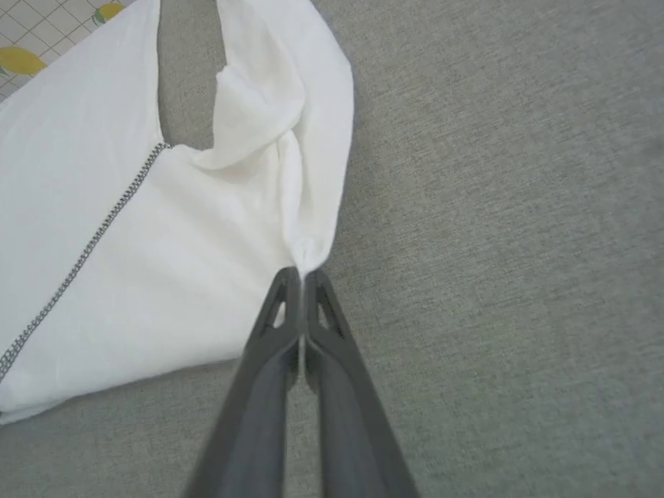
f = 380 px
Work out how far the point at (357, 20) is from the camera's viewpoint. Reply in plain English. From the lens, the point at (357, 20) is about 20.2 cm away.
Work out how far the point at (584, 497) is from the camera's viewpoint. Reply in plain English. From the lens, the point at (584, 497) is about 11.7 cm away.
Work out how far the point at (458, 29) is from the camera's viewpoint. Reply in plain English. From the lens, the point at (458, 29) is about 17.9 cm away.
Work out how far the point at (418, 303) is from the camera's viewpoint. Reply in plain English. From the lens, the point at (418, 303) is about 14.9 cm away.
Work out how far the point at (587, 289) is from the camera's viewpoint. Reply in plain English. From the lens, the point at (587, 289) is about 13.5 cm away.
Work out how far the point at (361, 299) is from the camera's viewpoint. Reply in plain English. From the lens, the point at (361, 299) is about 15.6 cm away.
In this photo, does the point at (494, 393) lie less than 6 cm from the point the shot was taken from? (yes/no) no
